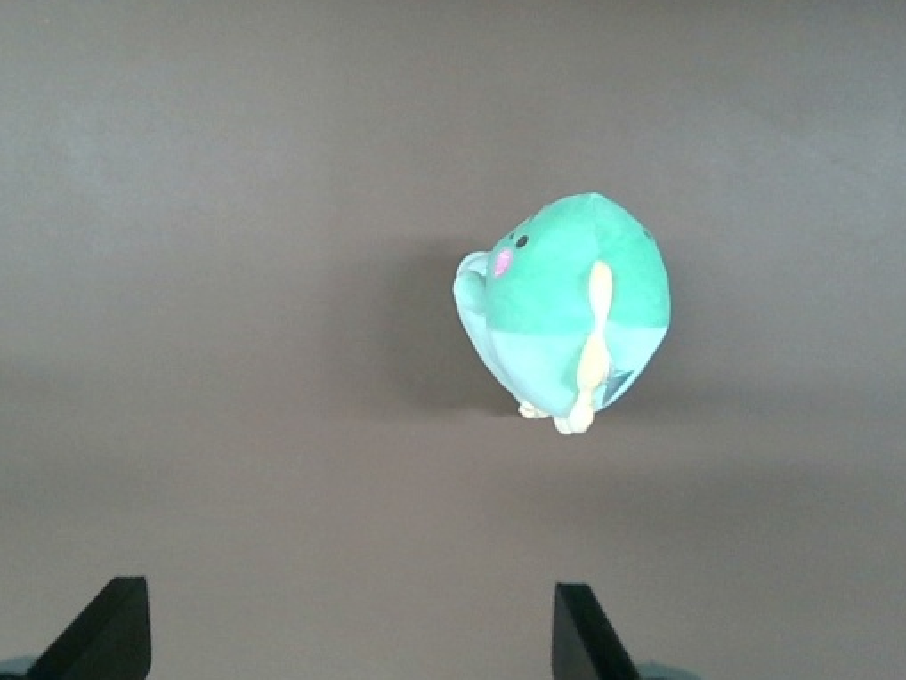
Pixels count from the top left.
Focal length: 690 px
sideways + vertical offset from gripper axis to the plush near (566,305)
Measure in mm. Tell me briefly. About 99 mm to the right and 59 mm up.
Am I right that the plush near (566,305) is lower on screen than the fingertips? No.
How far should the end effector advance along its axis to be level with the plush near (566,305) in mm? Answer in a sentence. I'd say 208 mm.
